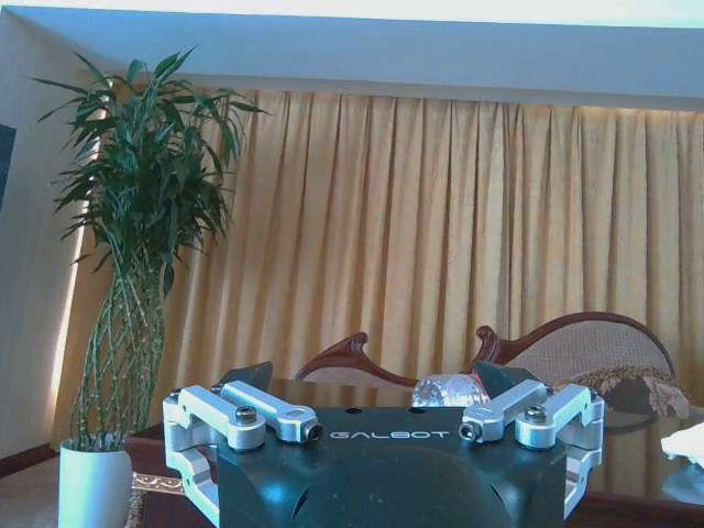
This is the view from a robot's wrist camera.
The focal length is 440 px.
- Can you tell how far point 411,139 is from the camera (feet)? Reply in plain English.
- It's roughly 8.6 ft from the lens.
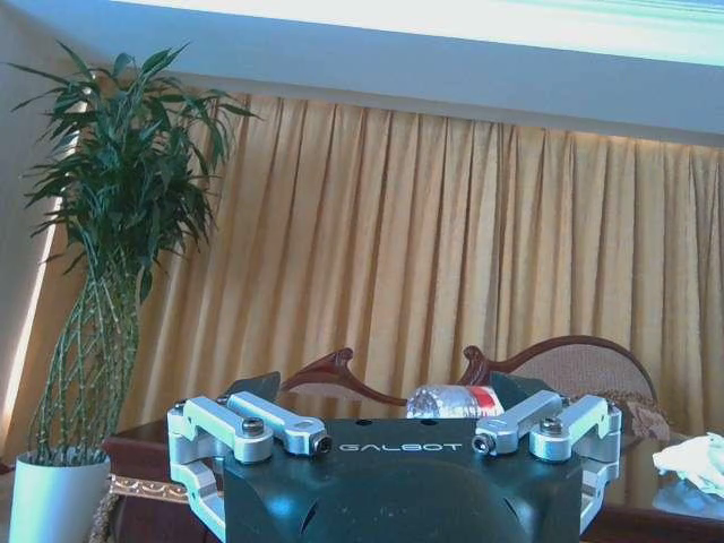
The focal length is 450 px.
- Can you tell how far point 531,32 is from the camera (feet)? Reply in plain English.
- It's roughly 6.1 ft from the lens.
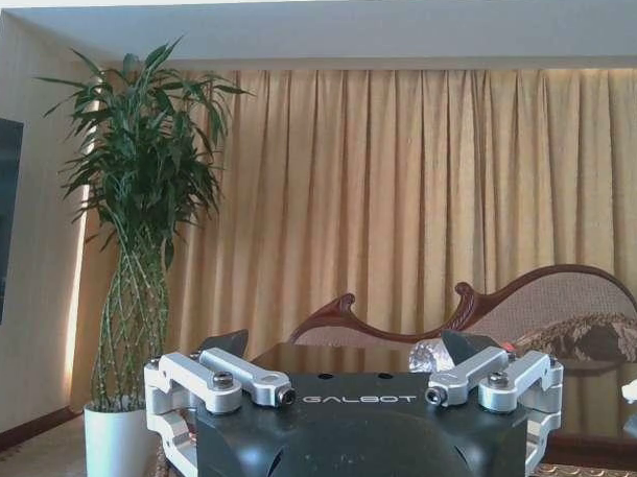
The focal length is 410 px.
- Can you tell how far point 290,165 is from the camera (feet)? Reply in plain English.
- It's roughly 8.7 ft from the lens.
